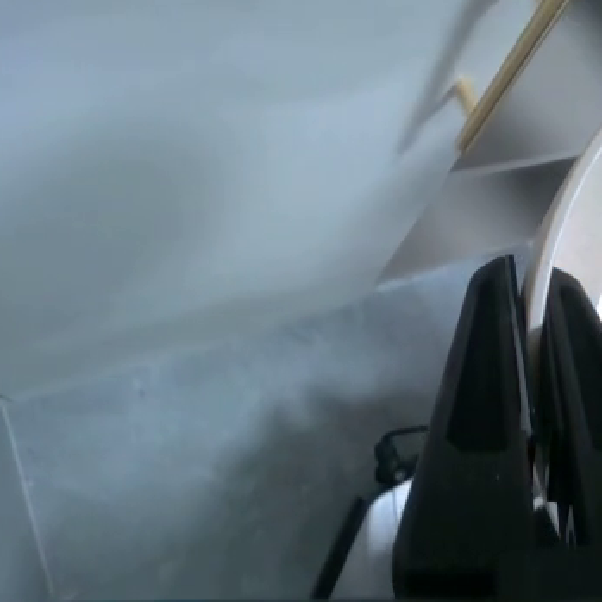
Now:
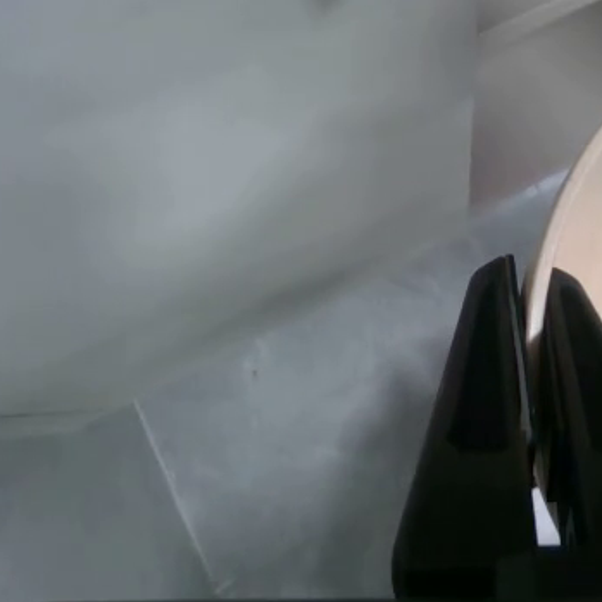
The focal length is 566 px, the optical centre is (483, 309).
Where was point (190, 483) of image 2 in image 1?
[50, 493]
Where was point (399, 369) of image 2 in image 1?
[280, 404]
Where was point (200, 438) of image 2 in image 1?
[71, 449]
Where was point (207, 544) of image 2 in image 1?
[57, 556]
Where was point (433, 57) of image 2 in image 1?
[423, 184]
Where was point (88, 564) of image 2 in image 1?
out of view
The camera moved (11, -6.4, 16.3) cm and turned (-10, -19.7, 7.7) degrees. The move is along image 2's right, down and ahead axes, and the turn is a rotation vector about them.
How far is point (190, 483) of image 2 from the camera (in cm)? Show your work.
Same point in image 1: (50, 493)
Lens distortion: too large to triangulate
Depth by eye ~ 64.1 cm
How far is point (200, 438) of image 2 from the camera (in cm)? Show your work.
Same point in image 1: (71, 449)
Lens distortion: small
Without the rotation = (71, 449) rotated by (10, 19.7, -7.7) degrees = (336, 366)
Parallax in x = 336 - 200 = 136 px
Pixels from centre = 336 - 483 = -147 px
Depth = (focal length * move right - pixels from centre * move ahead) / parallax = (566 * 11 - (-147) * 16.3) / 136 = (6226 - (-2396.1)) / 136 = 8622.1 / 136 = 63.4 cm
